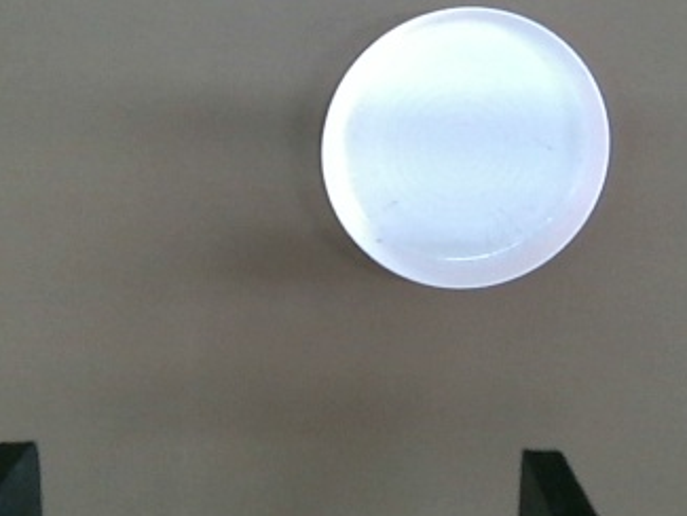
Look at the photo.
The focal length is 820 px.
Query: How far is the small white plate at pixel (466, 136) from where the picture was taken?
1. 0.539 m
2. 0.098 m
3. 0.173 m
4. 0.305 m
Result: 1. 0.539 m
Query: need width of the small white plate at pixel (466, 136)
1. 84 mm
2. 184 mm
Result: 2. 184 mm
